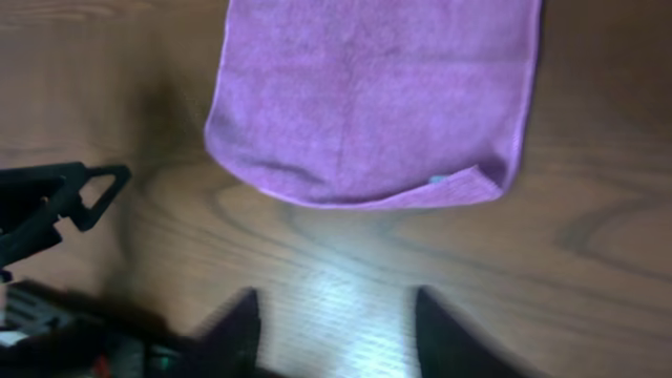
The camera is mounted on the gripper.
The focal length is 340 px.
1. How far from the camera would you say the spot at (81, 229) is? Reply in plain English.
That's 34.0 centimetres.
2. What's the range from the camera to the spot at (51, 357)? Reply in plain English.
Depth: 36.1 centimetres.
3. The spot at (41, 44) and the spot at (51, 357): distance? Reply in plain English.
Around 43.4 centimetres.
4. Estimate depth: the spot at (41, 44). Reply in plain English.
Its depth is about 49.6 centimetres.
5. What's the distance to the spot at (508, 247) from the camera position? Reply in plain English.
Roughly 25.6 centimetres.
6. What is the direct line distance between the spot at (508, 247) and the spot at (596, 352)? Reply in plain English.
They're about 8.8 centimetres apart.
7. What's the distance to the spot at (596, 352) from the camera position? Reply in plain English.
Roughly 23.3 centimetres from the viewpoint.
